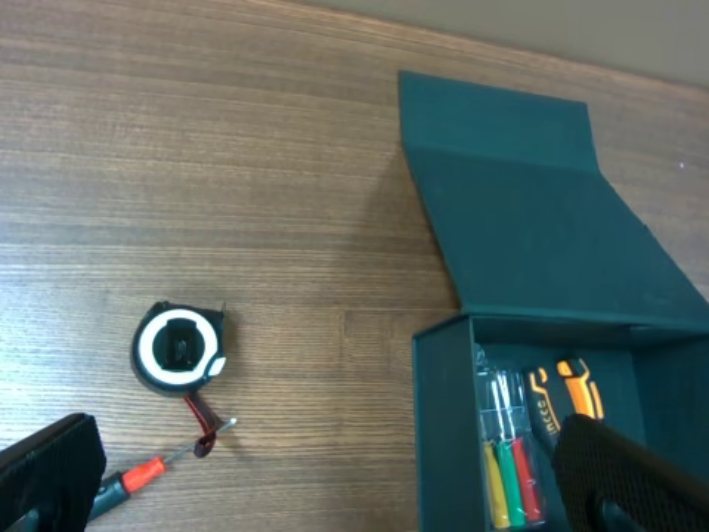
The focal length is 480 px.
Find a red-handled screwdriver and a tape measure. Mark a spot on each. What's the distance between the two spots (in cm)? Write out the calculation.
Red-handled screwdriver: at (118, 486), depth ≈ 27.5 cm
Tape measure: at (177, 359), depth ≈ 28.4 cm
Offset in the image plane ≈ 7.9 cm
Depth offset = 28.4 − 27.5 = 0.9 cm
Straight-line distance = √(offset in the image plane² + depth offset²) = √(7.9² + 0.9²) = 8.0 cm
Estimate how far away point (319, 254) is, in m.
0.364
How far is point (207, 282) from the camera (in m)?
0.338
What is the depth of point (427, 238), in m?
0.390
